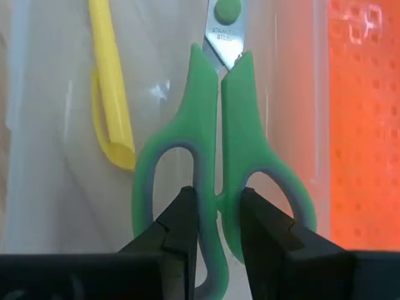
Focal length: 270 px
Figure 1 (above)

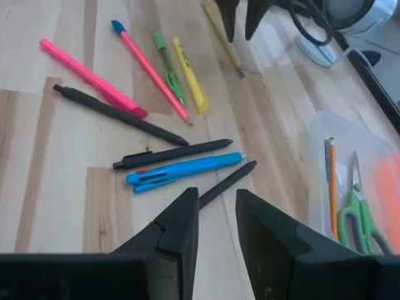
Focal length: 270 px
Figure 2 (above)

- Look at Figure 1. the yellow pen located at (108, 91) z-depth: 5.0 in.
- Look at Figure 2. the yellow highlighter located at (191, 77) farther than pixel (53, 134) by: 4.6 in.
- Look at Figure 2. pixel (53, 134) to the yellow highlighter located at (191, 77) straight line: 7.3 in.
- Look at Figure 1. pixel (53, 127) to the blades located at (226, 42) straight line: 3.6 in.
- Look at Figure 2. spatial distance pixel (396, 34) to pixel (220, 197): 208.3 in.
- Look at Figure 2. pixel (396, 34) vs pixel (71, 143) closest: Pixel (71, 143).
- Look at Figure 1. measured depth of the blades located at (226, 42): 4.3 in.
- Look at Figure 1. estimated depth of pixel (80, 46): 5.3 in.
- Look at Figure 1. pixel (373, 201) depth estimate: 7.4 in.
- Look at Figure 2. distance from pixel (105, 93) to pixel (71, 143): 2.7 in.
